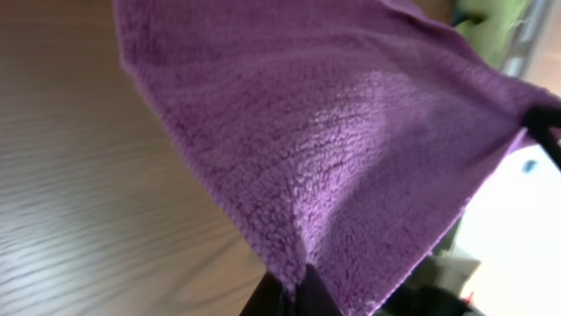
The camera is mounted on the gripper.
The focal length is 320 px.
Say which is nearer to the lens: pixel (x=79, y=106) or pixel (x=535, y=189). pixel (x=79, y=106)
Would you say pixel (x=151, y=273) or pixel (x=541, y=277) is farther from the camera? pixel (x=541, y=277)
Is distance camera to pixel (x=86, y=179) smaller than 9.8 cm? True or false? false
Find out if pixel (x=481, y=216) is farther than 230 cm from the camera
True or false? true
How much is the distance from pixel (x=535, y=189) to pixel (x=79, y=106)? 360.9 cm
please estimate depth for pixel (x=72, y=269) 19.2 cm
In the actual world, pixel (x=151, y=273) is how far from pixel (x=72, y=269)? 5.4 cm
